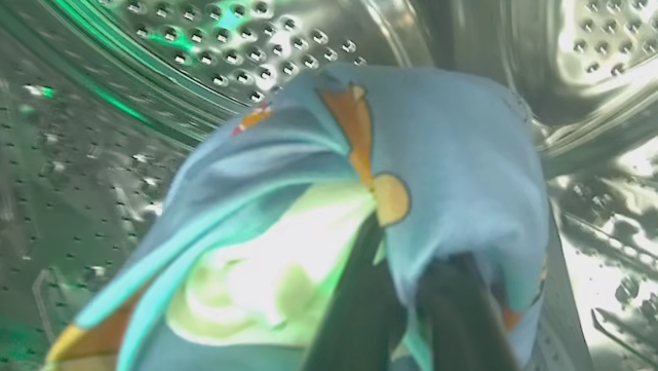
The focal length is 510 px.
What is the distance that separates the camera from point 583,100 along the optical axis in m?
0.315

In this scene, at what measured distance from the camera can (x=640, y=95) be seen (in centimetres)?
30.3

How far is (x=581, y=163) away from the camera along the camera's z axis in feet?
1.100

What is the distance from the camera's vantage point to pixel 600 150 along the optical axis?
12.88 inches

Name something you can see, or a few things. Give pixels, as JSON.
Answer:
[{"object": "light-blue garment", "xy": [446, 157]}]

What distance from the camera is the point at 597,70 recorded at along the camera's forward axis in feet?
0.986

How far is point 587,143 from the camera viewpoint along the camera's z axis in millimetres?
329

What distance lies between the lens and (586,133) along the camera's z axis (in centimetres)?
32.6
